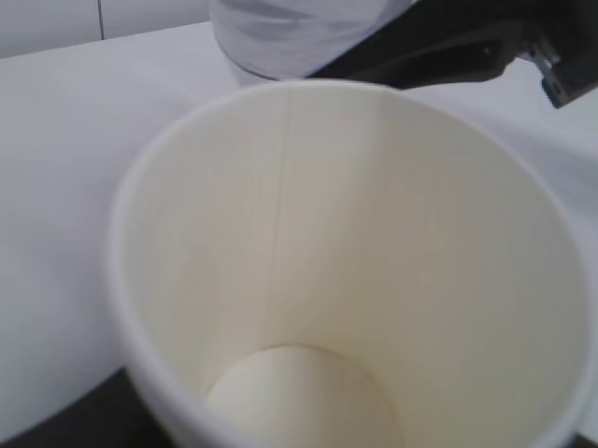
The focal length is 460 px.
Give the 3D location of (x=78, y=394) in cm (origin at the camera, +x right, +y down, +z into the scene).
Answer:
(-6.8, 5.7, 14.3)

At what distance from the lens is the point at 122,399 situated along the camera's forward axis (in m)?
0.077

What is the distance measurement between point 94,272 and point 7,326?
35 millimetres

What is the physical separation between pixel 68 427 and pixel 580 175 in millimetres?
343

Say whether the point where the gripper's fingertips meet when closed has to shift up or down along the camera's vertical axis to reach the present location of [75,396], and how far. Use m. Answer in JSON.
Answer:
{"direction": "down", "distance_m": 0.026}

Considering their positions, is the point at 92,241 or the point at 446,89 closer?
the point at 92,241

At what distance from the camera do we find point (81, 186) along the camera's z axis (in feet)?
0.747

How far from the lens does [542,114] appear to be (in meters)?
0.405

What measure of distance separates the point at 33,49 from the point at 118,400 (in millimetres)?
353

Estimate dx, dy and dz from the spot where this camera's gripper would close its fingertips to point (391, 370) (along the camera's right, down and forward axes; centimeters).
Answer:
(2.4, 1.5, 1.2)

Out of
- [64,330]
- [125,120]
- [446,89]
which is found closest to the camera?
[64,330]

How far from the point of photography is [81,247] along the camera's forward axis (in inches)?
7.65

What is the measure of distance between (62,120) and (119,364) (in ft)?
0.585

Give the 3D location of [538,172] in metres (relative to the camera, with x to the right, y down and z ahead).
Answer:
(0.163, -0.025, 0.315)

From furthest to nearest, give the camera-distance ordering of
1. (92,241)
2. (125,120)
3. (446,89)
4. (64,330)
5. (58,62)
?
(446,89) > (58,62) > (125,120) > (92,241) > (64,330)

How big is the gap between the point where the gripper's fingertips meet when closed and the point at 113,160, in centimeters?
17.5

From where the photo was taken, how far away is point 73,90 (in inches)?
12.07

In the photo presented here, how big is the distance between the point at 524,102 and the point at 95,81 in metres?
0.363

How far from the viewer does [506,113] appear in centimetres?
39.4

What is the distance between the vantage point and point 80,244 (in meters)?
0.196

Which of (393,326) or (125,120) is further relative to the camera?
(125,120)

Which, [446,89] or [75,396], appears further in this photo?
[446,89]

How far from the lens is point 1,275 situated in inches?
6.94

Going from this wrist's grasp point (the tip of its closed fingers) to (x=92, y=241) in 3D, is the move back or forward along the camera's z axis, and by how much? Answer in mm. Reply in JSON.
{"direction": "forward", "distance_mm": 78}

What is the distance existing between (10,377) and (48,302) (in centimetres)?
3.1

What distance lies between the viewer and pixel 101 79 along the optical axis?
32.5 cm

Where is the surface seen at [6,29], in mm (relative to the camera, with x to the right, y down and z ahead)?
(-206, -126, 325)
